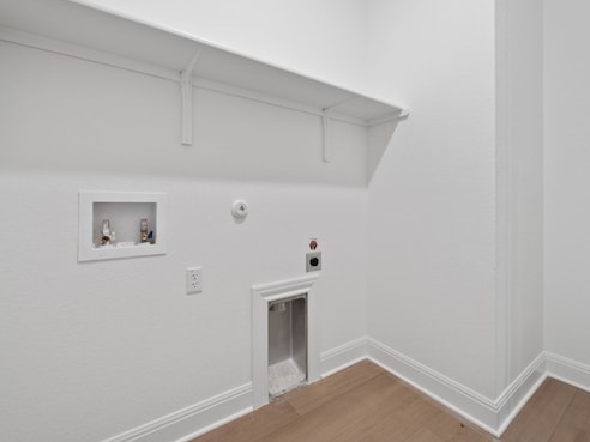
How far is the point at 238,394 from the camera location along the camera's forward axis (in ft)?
4.90

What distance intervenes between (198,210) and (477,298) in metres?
1.62

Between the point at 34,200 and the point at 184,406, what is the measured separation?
1.19 m

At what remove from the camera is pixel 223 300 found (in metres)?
1.44

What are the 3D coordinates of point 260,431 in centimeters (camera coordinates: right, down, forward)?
(-18, 111, 140)

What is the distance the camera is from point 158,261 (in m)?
1.25

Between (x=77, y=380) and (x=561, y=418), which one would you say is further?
(x=561, y=418)

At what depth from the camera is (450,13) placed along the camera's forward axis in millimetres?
1515

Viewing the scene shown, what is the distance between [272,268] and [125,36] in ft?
4.42

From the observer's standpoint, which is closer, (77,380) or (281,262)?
(77,380)

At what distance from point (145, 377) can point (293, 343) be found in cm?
99

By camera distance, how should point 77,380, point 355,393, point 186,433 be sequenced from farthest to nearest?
point 355,393
point 186,433
point 77,380

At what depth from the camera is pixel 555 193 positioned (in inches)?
71.4

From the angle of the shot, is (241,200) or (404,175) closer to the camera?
(241,200)

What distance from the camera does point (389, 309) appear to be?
1939 millimetres

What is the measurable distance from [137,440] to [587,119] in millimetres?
3149

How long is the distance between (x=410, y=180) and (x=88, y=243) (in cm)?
186

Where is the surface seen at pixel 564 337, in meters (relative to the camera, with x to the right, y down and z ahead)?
(1.84, 0.79, 1.84)

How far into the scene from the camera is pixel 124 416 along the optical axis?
1196 mm

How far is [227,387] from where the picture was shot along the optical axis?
1.47 metres

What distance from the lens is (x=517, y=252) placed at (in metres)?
1.56

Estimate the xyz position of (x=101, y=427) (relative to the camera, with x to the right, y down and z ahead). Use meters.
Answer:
(-0.86, 0.91, 1.15)

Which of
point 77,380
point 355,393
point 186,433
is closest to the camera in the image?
point 77,380
